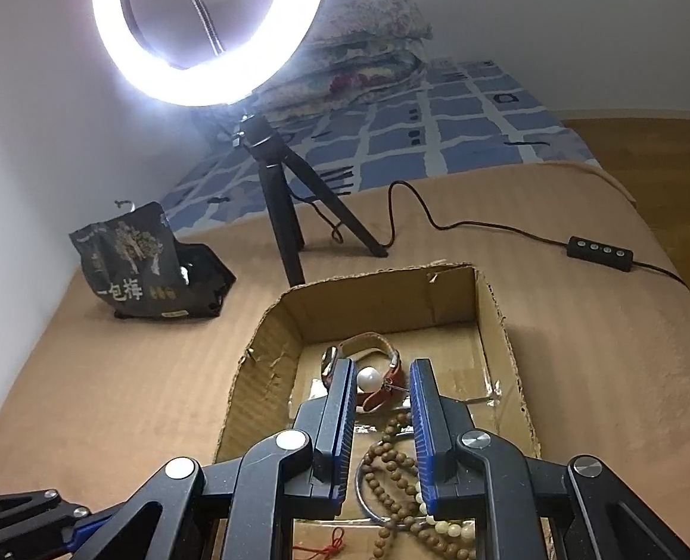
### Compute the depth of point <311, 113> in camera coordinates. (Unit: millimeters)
About 1014 mm.

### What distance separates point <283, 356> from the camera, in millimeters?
I'd estimate 290 mm.

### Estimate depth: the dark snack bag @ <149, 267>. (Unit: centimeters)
39.0 cm from the camera.

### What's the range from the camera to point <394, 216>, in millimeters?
Point <394, 216> sits about 447 mm away.

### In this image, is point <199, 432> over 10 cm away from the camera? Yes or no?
Yes.

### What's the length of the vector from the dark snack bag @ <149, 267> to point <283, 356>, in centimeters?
It's about 22.0 cm.

